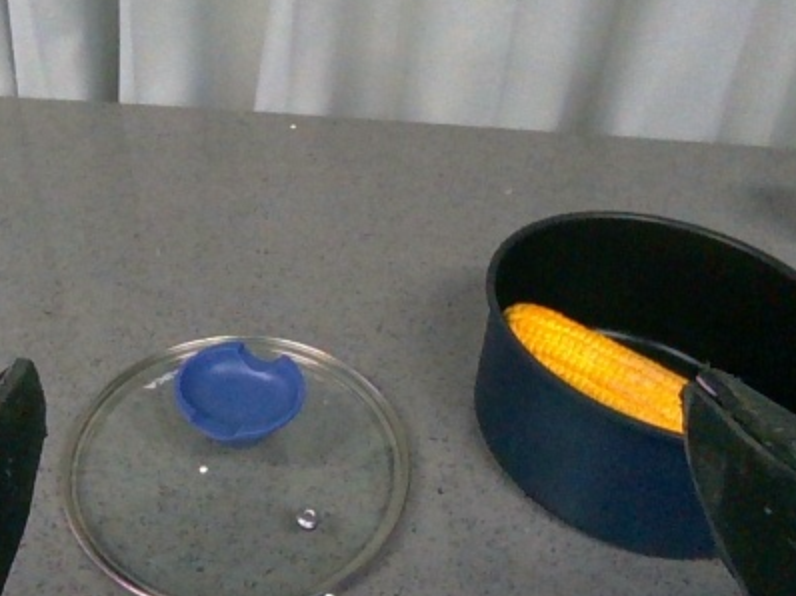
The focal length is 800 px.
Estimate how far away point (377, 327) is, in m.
0.491
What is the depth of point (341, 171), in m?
0.659
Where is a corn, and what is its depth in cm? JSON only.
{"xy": [597, 365], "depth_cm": 38.6}
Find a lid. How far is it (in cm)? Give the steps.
Pixel: (225, 529)
Edge pixels: (65, 478), (409, 478)
Size in the image = 409 - 65 = 344 px
True size: about 16.6 cm
Distance = focal length * true size / size in the image = 800 * 16.6 / 344 = 38.6 cm
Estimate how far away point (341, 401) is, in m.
0.434
